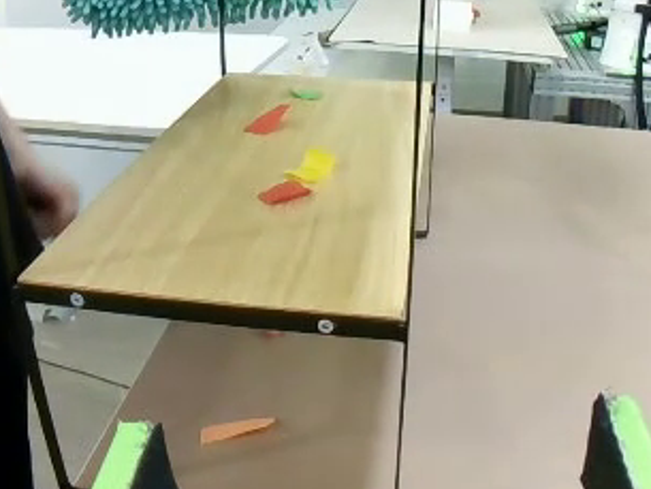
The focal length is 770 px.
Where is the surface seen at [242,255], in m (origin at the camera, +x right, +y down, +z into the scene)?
(-0.044, 0.006, 0.408)

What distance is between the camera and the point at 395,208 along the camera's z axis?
0.46m

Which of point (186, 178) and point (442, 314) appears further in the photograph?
point (442, 314)

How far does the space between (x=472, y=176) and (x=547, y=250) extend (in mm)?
193

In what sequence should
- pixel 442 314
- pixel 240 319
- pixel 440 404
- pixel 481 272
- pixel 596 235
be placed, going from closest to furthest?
pixel 240 319
pixel 440 404
pixel 442 314
pixel 481 272
pixel 596 235

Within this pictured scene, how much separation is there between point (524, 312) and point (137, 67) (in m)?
0.96

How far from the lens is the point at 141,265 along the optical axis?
1.298 feet

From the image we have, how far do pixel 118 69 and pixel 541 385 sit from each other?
104.5 centimetres

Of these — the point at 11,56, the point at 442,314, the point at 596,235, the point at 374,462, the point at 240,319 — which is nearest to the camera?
the point at 240,319

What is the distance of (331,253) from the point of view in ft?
1.34

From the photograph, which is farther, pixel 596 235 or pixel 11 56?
pixel 11 56

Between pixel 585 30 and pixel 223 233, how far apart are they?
7.188 ft

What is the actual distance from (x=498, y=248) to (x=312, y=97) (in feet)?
0.81

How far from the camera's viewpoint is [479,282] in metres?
0.69

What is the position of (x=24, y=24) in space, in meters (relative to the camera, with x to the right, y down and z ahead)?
(-0.832, -0.601, 1.956)

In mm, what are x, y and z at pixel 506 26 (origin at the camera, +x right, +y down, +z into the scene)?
(513, -615, 2080)

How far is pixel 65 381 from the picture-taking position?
188.0 centimetres

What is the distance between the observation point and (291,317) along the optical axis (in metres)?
0.36

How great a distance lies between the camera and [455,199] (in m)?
0.86

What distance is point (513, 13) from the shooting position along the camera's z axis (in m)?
2.23

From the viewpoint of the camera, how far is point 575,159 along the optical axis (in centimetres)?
97.7

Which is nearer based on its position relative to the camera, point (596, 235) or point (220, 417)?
point (220, 417)

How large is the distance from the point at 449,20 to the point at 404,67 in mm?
211
